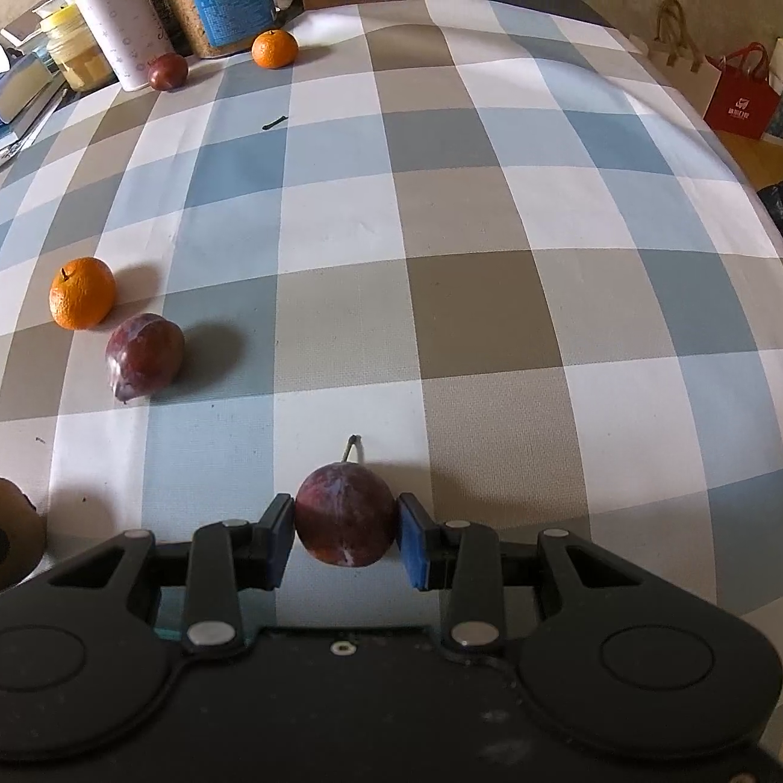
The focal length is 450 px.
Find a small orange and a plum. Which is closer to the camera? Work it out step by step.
Small orange: pixel (85, 286), depth ≈ 20.4 cm
Plum: pixel (346, 512), depth ≈ 12.7 cm
Comparison: 12.7 < 20.4
Closer: plum
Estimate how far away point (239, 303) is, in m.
0.215
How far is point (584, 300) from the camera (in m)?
0.189
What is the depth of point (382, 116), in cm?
25.3
